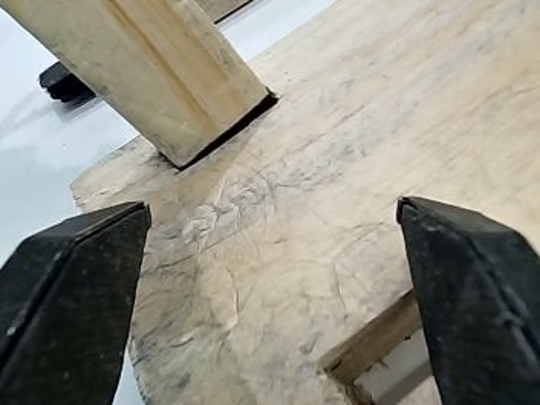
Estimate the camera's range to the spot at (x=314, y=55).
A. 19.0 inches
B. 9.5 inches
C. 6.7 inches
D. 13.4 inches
C
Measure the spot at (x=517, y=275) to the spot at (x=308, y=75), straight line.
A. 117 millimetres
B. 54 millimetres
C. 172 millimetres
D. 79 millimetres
A
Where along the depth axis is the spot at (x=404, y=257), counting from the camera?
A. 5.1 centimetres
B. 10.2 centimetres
B
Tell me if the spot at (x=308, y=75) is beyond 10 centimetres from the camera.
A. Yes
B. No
A
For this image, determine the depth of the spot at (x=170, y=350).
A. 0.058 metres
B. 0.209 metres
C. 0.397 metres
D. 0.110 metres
D
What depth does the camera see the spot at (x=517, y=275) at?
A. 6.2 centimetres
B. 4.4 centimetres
A
